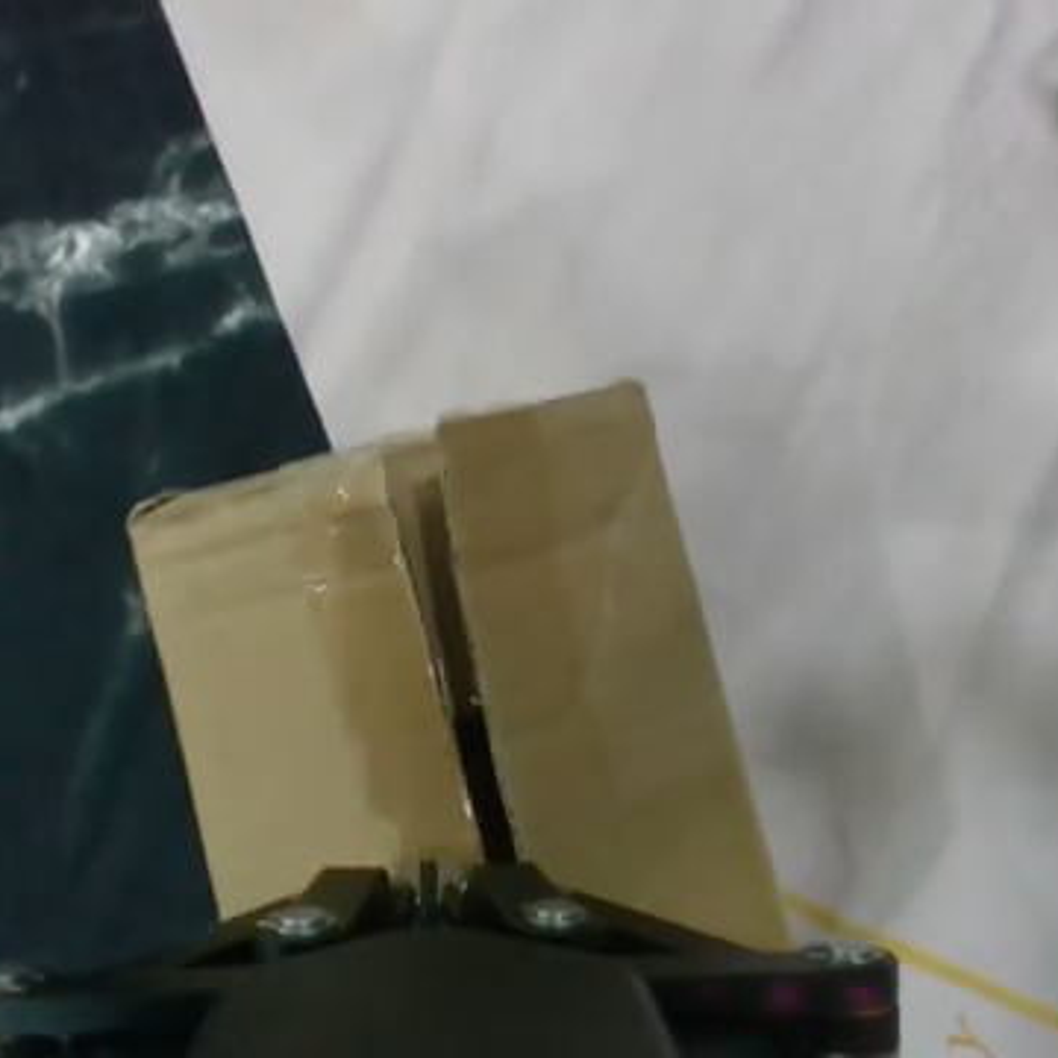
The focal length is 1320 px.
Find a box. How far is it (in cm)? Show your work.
Position in the image: (545, 762)
Edges: (192, 783), (712, 659)
Span in the image = √((712 − 192)² + (783 − 659)²) = 535 px
Physical span ≈ 10.6 cm
Distance from the camera = focal length × physical span ÷ span in the image = 1320 × 10.6 ÷ 535 = 26.2 cm
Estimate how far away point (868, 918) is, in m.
0.40
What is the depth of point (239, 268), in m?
0.41
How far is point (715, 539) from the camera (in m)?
0.41
